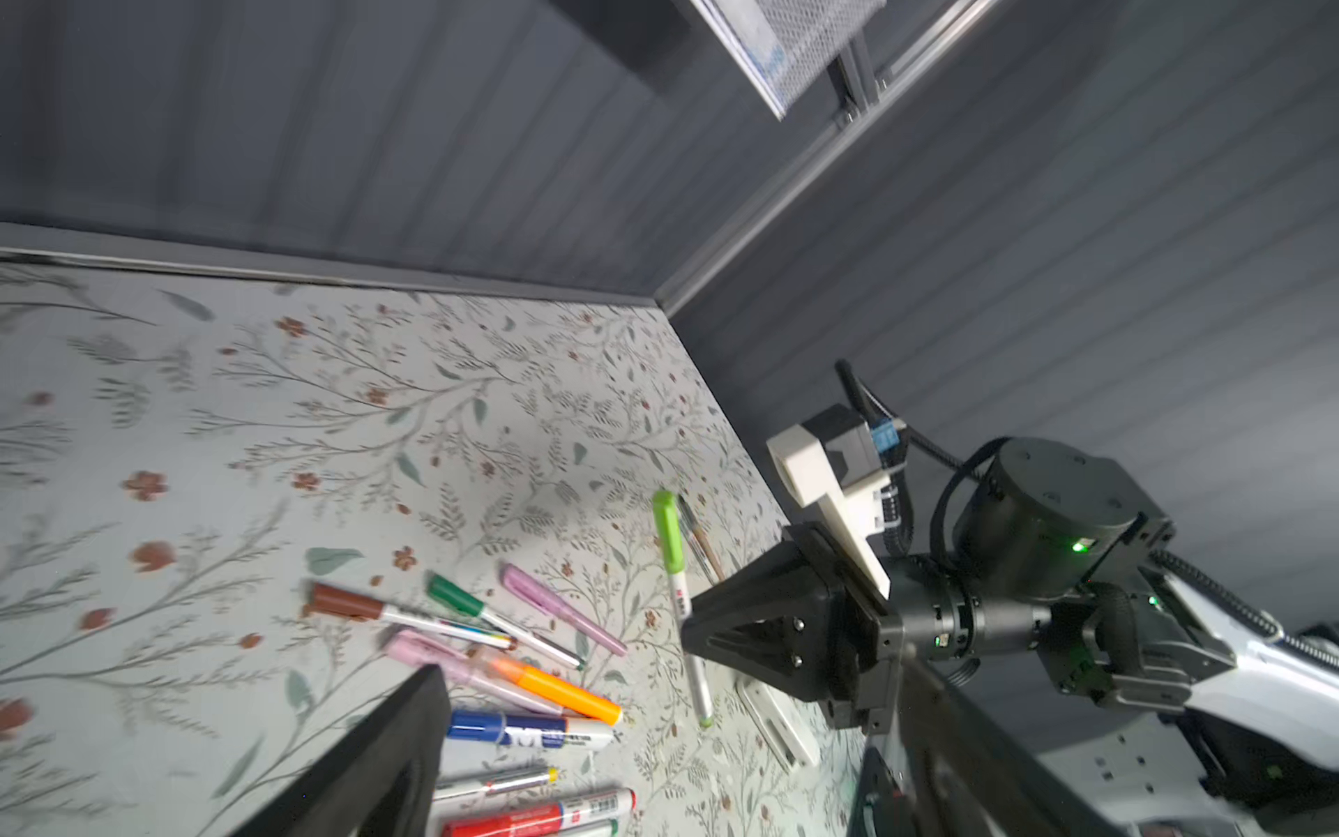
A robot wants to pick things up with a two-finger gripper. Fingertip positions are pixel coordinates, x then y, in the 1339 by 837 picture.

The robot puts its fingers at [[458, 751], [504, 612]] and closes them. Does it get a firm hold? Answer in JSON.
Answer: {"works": true}

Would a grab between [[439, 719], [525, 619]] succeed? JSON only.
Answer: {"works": true}

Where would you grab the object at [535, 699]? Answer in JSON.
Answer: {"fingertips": [[485, 760], [536, 628]]}

